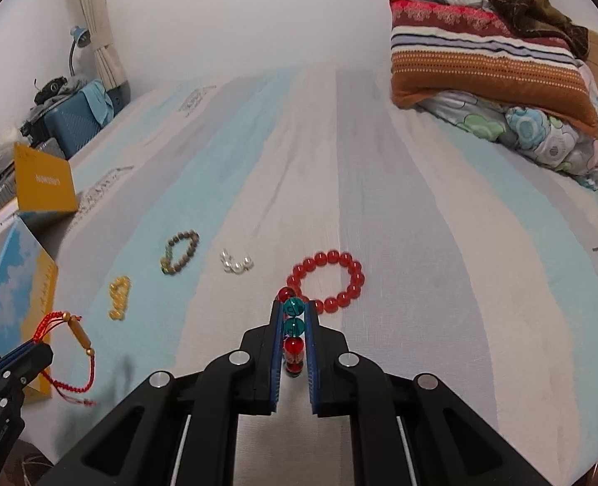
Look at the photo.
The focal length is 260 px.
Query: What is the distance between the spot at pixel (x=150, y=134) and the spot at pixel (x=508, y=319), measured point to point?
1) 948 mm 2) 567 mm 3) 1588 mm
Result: 1
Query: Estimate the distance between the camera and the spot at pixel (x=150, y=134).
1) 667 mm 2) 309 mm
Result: 1
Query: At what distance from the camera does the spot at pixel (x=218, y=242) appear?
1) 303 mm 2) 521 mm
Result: 1
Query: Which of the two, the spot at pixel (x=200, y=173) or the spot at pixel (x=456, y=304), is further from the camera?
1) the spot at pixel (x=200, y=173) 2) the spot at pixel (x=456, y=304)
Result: 1
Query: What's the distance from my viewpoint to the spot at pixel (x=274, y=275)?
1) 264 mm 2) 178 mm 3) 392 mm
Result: 1
